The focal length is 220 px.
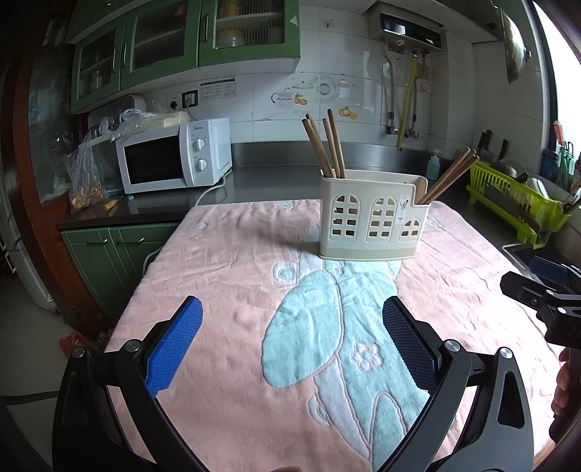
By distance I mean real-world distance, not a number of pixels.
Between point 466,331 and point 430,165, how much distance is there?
3.229 ft

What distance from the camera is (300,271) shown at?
35.6 cm

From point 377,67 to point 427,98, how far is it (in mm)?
330

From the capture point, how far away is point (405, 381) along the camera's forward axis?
185mm

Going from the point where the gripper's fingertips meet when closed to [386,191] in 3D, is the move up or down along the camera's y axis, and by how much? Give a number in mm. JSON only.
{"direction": "up", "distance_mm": 100}

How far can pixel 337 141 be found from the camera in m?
0.267

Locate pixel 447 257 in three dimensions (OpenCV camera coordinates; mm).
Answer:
(312, 47, 372)

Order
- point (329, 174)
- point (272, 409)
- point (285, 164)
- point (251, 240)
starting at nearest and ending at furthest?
point (272, 409) < point (329, 174) < point (251, 240) < point (285, 164)

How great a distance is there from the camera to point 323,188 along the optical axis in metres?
0.331

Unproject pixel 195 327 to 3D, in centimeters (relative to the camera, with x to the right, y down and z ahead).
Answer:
(-5.1, 4.9, 10.3)

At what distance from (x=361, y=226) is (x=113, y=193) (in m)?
1.057

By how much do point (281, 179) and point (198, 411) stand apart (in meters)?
0.778

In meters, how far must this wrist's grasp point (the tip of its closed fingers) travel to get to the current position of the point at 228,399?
0.152

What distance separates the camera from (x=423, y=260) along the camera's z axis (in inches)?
14.52

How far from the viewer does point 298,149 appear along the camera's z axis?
104.2 centimetres

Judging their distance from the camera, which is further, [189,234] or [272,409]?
[189,234]

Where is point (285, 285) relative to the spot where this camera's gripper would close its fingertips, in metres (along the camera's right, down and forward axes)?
(-0.010, 0.040, 0.197)

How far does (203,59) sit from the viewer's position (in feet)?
1.830

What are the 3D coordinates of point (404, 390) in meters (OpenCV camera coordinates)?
(0.120, 0.168, 0.175)

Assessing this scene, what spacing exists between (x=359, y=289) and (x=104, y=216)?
0.868 metres

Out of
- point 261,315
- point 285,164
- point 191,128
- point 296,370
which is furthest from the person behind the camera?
point 285,164

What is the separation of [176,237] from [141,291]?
169mm

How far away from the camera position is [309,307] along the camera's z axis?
290mm

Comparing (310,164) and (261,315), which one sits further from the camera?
(310,164)

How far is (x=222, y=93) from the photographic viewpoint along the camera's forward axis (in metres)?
0.885

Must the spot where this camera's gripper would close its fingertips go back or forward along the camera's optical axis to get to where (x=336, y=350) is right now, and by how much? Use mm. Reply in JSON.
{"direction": "forward", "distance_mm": 100}
